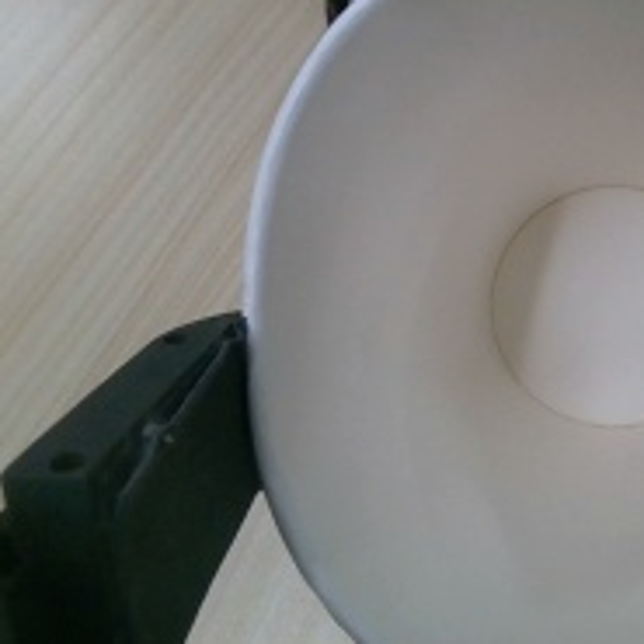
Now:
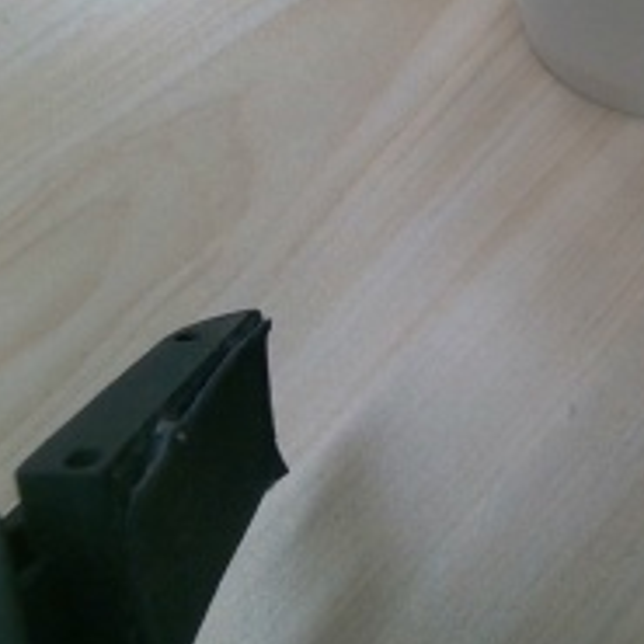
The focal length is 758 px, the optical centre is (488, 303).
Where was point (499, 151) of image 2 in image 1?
[267, 608]
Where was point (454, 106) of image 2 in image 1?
[229, 578]
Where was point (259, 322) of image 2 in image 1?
on the gripper
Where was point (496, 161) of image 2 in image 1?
[266, 618]
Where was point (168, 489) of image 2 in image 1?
on the gripper
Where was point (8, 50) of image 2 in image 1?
out of view
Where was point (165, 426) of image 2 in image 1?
on the gripper
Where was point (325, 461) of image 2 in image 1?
out of view
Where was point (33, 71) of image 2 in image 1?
out of view
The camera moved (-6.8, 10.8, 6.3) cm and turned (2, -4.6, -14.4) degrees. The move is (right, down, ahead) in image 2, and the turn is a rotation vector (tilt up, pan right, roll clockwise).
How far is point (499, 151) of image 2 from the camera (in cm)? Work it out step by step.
Match in image 1: (267, 608)
Lens distortion: small
With the camera's turn undone = (267, 608) rotated by (-2, 4.6, 14.4) degrees = (258, 574)
Disparity in y = 574 − 151 = 423 px
Pixels from centre = 574 − 303 = 271 px
Depth = (focal length × move down − pixels from centre × move ahead) / disparity = (758 × 10.8 − 271 × 6.3) / 423 = (8186.4 − 1707.3) / 423 = 6479.1 / 423 = 15.3 cm
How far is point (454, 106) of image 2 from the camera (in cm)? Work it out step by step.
Match in image 1: (229, 578)
Lens distortion: small
With the camera's turn undone = (229, 578) rotated by (-2, 4.6, 14.4) degrees = (230, 535)
Disparity in y = 535 − 106 = 429 px
Pixels from centre = 535 − 303 = 232 px
Depth = (focal length × move down − pixels from centre × move ahead) / disparity = (758 × 10.8 − 232 × 6.3) / 429 = (8186.4 − 1461.6) / 429 = 6724.8 / 429 = 15.7 cm
